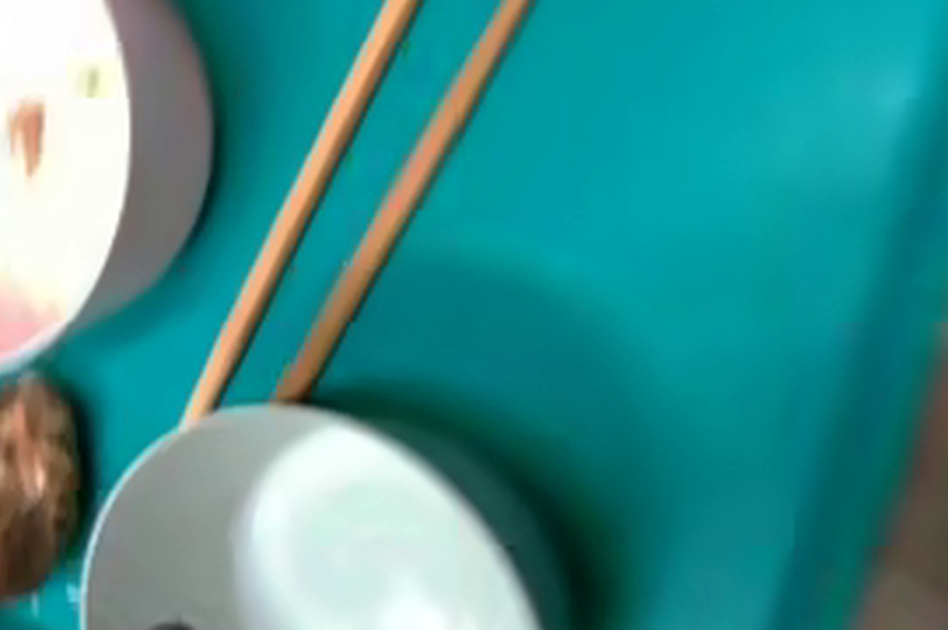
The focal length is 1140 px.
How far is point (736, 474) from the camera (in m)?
0.263
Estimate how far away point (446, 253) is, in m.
0.286
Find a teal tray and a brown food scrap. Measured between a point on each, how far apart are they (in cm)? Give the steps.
Teal tray: at (659, 313), depth ≈ 26.7 cm
Brown food scrap: at (29, 439), depth ≈ 32.1 cm
Gap across the image ≈ 17.8 cm
Depth gap = 32.1 - 26.7 = 5.4 cm
Total distance = √(gap across the image² + depth gap²) = √(17.8² + 5.4²) = 18.6 cm
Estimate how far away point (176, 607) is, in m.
0.297
